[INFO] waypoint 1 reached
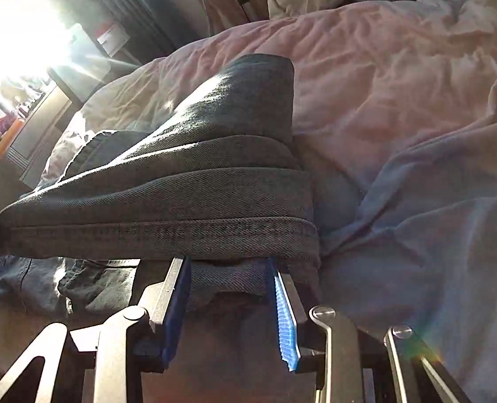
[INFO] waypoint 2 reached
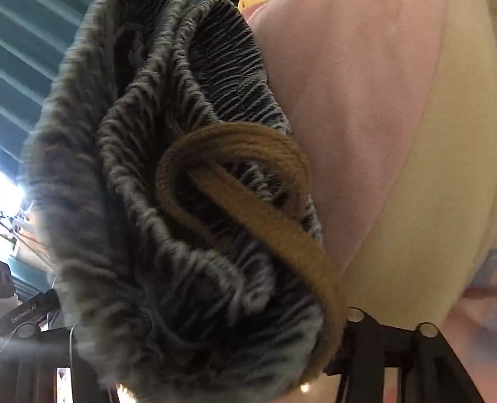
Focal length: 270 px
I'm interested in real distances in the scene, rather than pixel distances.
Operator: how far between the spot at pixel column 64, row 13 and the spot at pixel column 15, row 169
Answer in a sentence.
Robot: The segment joining the spot at pixel column 64, row 13 and the spot at pixel column 15, row 169 has a length of 93 cm.
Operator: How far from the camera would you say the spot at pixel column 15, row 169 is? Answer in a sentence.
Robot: From the lens, the spot at pixel column 15, row 169 is about 112 cm away.
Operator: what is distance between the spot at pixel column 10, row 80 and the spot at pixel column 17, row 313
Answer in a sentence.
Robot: The segment joining the spot at pixel column 10, row 80 and the spot at pixel column 17, row 313 has a length of 148 cm.
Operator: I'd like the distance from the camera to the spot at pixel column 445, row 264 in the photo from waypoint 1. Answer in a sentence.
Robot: The spot at pixel column 445, row 264 in the photo from waypoint 1 lies at roughly 14 cm from the camera.
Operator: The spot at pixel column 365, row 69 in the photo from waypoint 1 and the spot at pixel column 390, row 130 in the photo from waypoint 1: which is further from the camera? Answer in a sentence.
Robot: Between the spot at pixel column 390, row 130 in the photo from waypoint 1 and the spot at pixel column 365, row 69 in the photo from waypoint 1, the one that lies farther from the camera is the spot at pixel column 365, row 69 in the photo from waypoint 1.
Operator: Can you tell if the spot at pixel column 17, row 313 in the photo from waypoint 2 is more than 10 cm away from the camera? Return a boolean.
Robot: True
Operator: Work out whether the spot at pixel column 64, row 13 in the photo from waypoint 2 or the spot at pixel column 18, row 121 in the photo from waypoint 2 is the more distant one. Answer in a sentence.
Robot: In terms of distance to the camera, between the spot at pixel column 64, row 13 in the photo from waypoint 2 and the spot at pixel column 18, row 121 in the photo from waypoint 2 the larger belongs to the spot at pixel column 18, row 121 in the photo from waypoint 2.
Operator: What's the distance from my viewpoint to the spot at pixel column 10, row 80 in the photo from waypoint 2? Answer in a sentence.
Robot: The estimated depth of the spot at pixel column 10, row 80 in the photo from waypoint 2 from the camera is 89 cm.
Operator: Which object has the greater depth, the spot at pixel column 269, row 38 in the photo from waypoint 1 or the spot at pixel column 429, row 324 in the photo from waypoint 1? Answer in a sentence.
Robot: As for the spot at pixel column 269, row 38 in the photo from waypoint 1 and the spot at pixel column 429, row 324 in the photo from waypoint 1, the farther away is the spot at pixel column 269, row 38 in the photo from waypoint 1.
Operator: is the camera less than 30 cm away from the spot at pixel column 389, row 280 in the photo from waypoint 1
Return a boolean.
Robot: True
